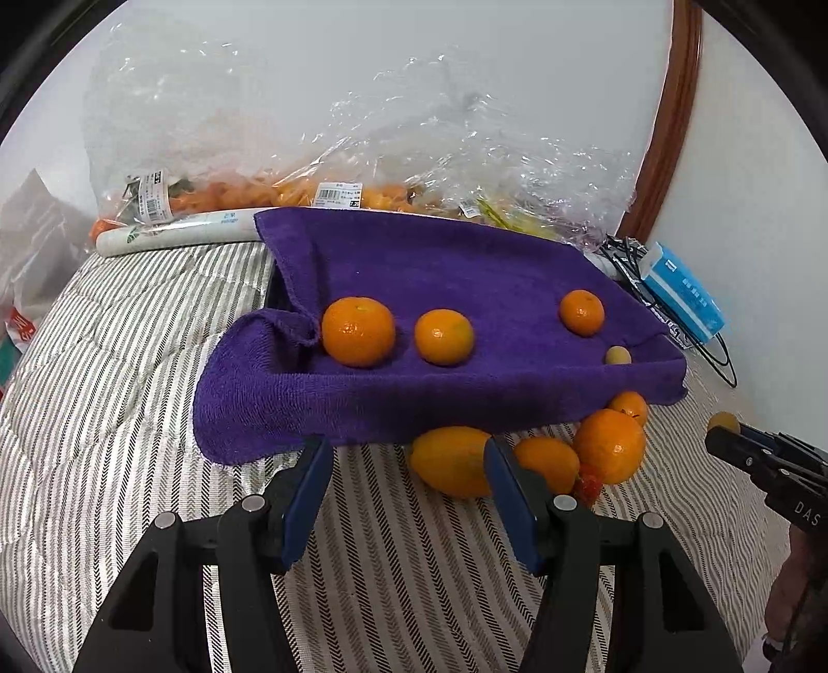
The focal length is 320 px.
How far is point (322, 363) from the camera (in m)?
0.172
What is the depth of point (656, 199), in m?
0.483
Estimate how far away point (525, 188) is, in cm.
35.7
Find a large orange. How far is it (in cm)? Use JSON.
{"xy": [608, 442], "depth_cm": 13.7}
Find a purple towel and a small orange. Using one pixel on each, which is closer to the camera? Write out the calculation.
Purple towel: pixel (268, 389), depth: about 11.7 cm
Small orange: pixel (357, 328), depth: about 16.2 cm
Compare the depths: 11.7 < 16.2
Answer: purple towel
